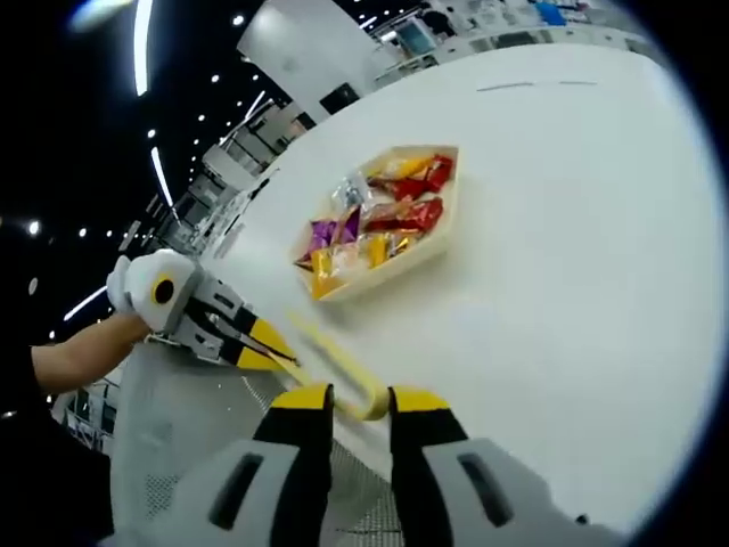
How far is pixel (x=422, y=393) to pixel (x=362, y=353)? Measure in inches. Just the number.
3.5

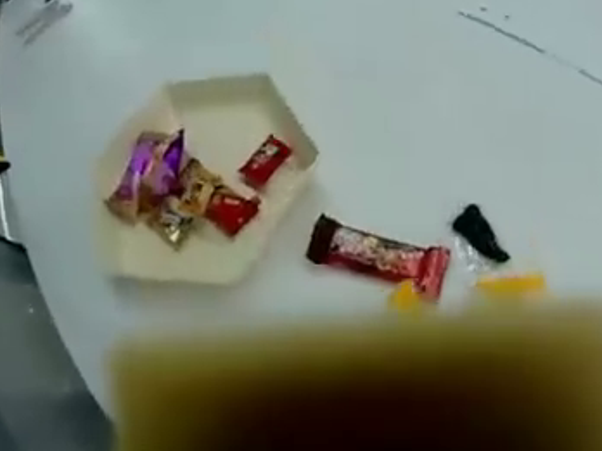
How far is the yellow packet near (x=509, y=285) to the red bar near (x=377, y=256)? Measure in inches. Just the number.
3.7

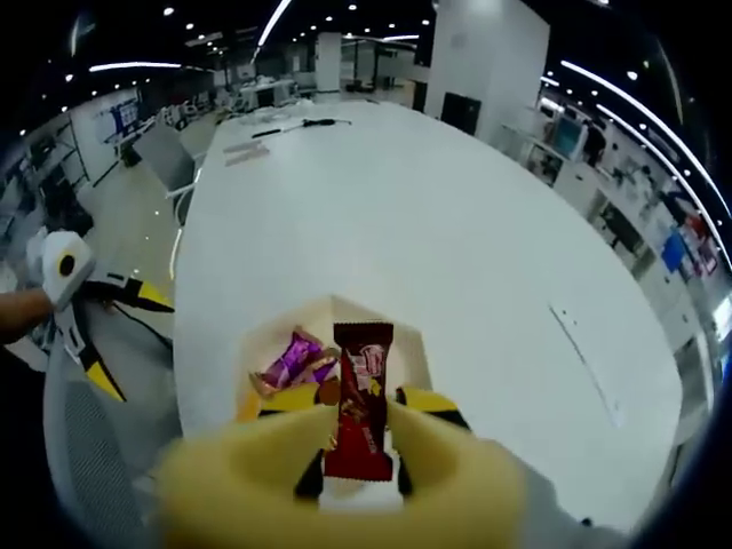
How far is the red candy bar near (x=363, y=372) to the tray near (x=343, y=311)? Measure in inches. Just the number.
6.8

